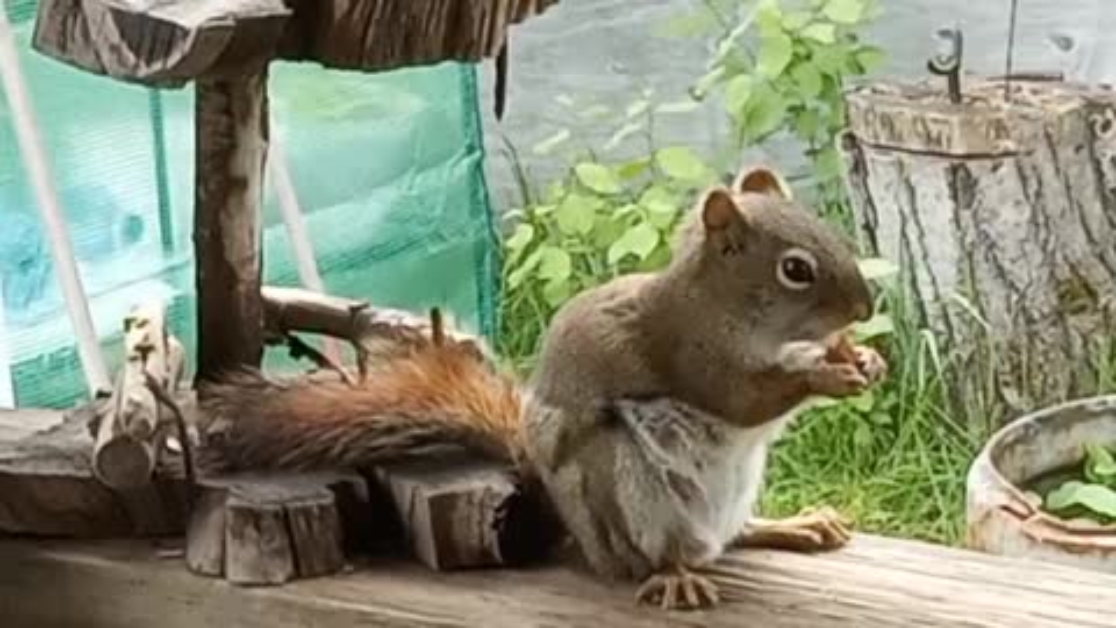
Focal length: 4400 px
Question: What's the camera's distance to the squirrel located at (x=619, y=396)? A rough figure will do.
Answer: 157 centimetres

Question: farther from camera: the spot at pixel (x=96, y=147) or the spot at pixel (x=277, y=443)?
Answer: The spot at pixel (x=96, y=147)

Question: How much distance separates the camera from the spot at pixel (x=554, y=131)? A rough figure will do.
Answer: 226 centimetres

Question: Measure how far the squirrel located at (x=619, y=396) and the spot at pixel (x=96, y=147) are from each other. A rough figure will do.
Answer: 50 centimetres

Question: The spot at pixel (x=452, y=519) — depth? A rough figure will do.
Answer: 163 centimetres

